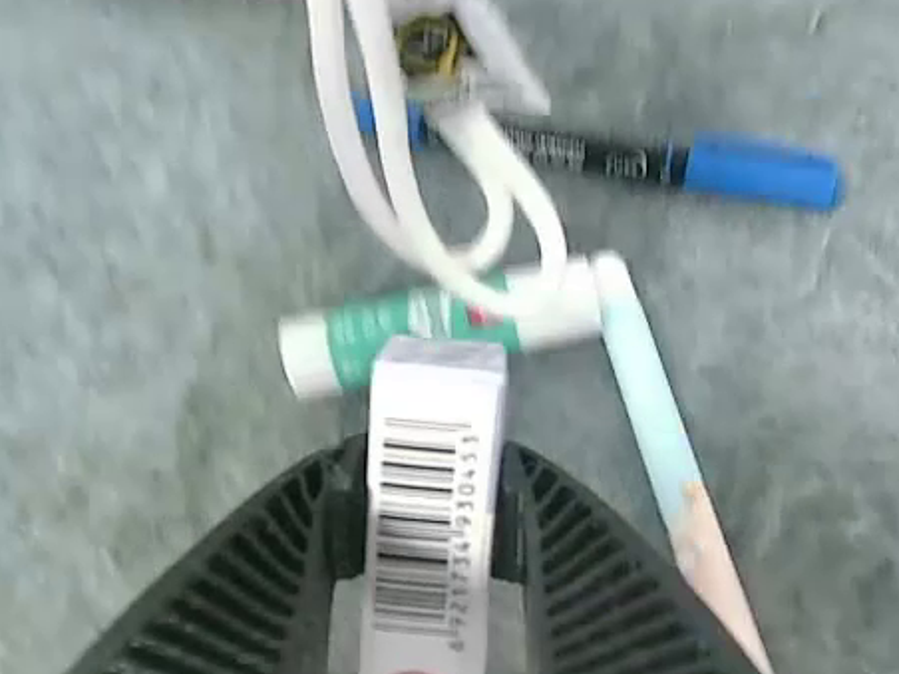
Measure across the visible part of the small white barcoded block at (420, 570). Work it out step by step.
Physical span ≈ 1.7 cm
Opposite edges: (366, 567), (489, 574)
Span in pixels = sqrt((489 - 366)^2 + (574 - 567)^2) = 123 px
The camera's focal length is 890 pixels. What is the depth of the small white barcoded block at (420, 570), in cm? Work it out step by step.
Depth = focal length * physical span / span in pixels = 890 * 1.7 / 123 = 12.3 cm
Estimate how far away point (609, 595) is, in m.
0.100
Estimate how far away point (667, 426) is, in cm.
22.0
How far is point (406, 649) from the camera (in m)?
0.126
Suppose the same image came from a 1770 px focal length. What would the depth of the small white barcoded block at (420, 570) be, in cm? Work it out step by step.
Depth = focal length * physical span / span in pixels = 1770 * 1.7 / 123 = 24.5 cm
